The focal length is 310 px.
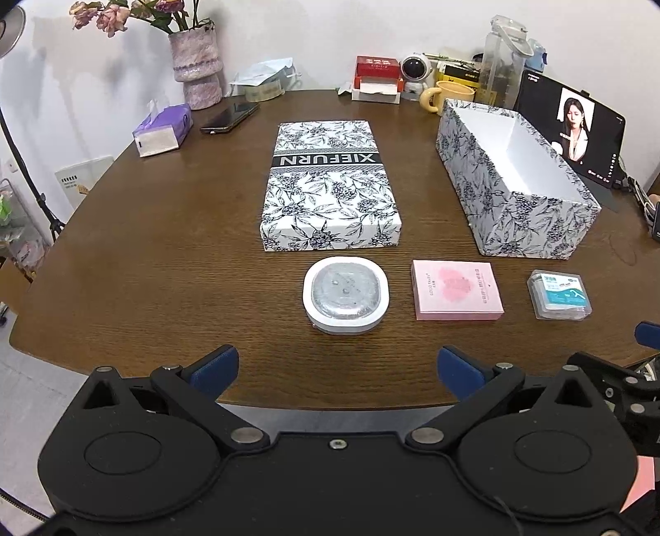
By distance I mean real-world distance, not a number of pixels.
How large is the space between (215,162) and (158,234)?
184mm

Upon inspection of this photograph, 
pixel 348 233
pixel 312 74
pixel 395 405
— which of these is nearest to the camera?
pixel 395 405

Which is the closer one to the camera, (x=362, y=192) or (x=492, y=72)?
(x=362, y=192)

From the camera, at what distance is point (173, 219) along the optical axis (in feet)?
1.301

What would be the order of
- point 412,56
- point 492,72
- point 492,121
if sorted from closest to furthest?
point 492,121
point 492,72
point 412,56

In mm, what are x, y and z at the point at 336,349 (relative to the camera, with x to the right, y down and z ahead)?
(-1, 73, 282)

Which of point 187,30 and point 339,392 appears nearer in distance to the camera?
point 339,392

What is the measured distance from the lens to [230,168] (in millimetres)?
475

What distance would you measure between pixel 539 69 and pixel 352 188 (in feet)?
2.270

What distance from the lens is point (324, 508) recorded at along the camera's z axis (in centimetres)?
4.0

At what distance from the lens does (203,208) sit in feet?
1.348

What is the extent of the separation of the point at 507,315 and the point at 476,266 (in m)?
0.066

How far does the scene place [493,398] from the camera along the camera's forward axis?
2.85 inches

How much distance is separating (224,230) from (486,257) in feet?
1.107

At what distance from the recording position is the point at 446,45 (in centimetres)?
61.5

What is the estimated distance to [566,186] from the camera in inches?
13.53

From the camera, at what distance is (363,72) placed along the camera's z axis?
61.9cm

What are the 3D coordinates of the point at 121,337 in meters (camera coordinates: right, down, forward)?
(-0.247, 0.074, 0.282)

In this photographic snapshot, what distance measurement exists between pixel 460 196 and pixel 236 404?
0.390 m

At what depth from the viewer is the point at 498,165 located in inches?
19.32

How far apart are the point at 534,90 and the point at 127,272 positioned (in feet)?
2.697

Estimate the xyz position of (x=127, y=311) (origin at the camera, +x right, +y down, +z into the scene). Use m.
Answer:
(-0.250, 0.047, 0.302)

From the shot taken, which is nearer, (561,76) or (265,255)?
(265,255)
